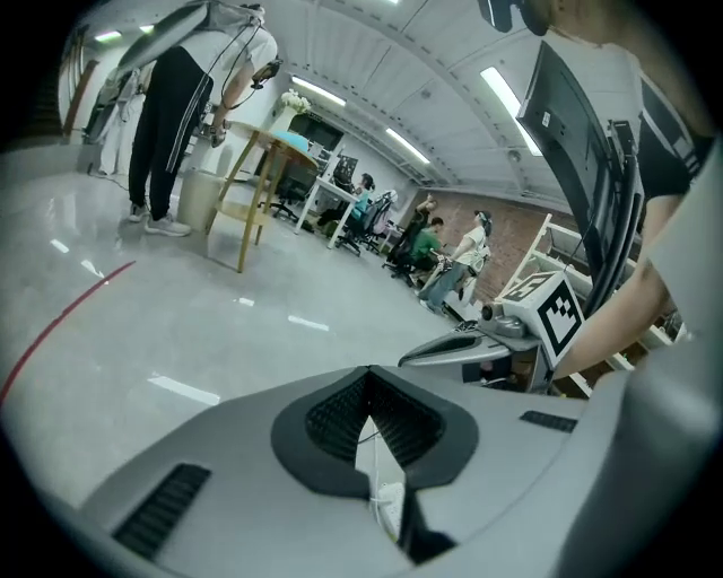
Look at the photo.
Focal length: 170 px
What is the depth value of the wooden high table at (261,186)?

0.75 m

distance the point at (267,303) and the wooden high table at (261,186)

0.61 m

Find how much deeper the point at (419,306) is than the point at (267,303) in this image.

1.46 m

